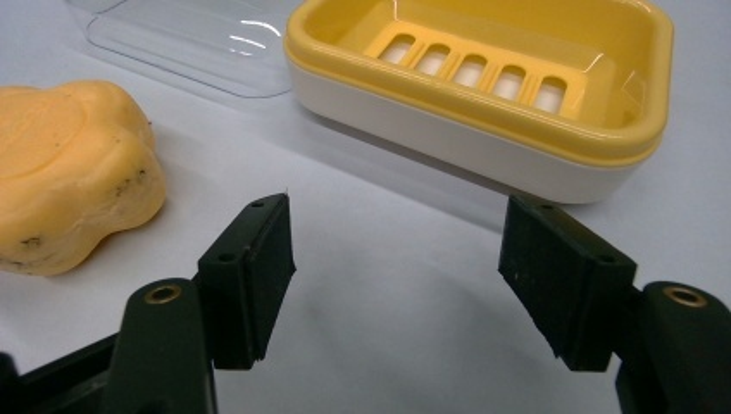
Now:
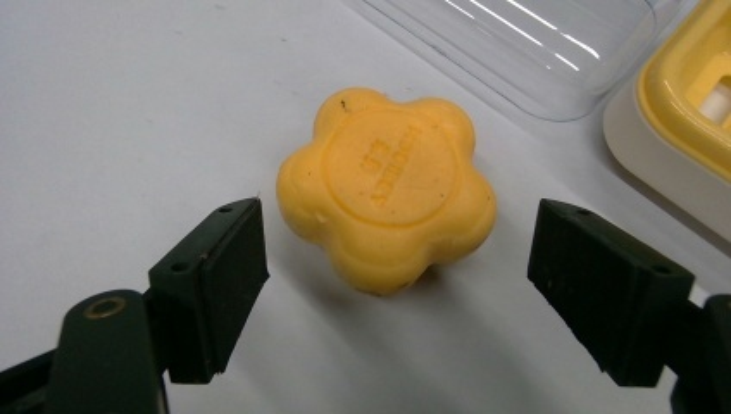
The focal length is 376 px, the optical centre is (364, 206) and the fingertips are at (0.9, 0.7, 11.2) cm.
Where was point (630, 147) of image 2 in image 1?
[305, 92]
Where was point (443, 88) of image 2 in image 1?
[166, 95]
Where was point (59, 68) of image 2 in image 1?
out of view
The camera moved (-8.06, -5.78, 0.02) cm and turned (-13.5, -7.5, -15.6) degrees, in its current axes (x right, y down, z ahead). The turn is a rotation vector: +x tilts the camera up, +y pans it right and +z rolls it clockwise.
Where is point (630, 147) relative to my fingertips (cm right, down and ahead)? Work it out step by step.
Match in image 1: (305, 92)
Lens distortion: small
Corrected for the turn = (305, 92) rotated by (13.5, 7.5, 15.6) degrees = (400, -19)
Disparity in x = 400 - 630 = -230 px
Pixels from centre = 400 - 364 = 36 px
Depth = (focal length * move right - pixels from centre * move ahead) / disparity = (376 * (-8.06) - 36 * 0.02) / (-230) = (-3030.56 - 0.72) / (-230) = -3031.28 / (-230) = 13.2 cm
Right of the camera = (x - centre x) * depth / focal length = (630 - 364) * 13.2 / 376 = 9.3 cm
Down from the camera = (y - centre y) * depth / focal length = (147 - 206) * 13.2 / 376 = -2.1 cm
From the fingertips = (right, down, depth) - fingertips = (9.3, -2.1, 13.2) - (0.9, 0.7, 11.2) = (8.4, -2.8, 2.0) cm
Between the fingers? no
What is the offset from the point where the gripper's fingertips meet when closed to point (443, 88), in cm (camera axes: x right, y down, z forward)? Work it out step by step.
Match in image 1: (166, 95)
Lens distortion: small
Corrected for the turn = (166, 95) rotated by (13.5, 7.5, 15.6) degrees = (256, -48)
Disparity in x = 256 - 443 = -187 px
Pixels from centre = 256 - 364 = -108 px
Depth = (focal length * move right - pixels from centre * move ahead) / disparity = (376 * (-8.06) - (-108) * 0.02) / (-187) = (-3030.56 - (-2.16)) / (-187) = -3028.4 / (-187) = 16.2 cm
Right of the camera = (x - centre x) * depth / focal length = (443 - 364) * 16.2 / 376 = 3.4 cm
Down from the camera = (y - centre y) * depth / focal length = (88 - 206) * 16.2 / 376 = -5.1 cm
From the fingertips = (right, down, depth) - fingertips = (3.4, -5.1, 16.2) - (0.9, 0.7, 11.2) = (2.5, -5.8, 5.0) cm
Between the fingers? no
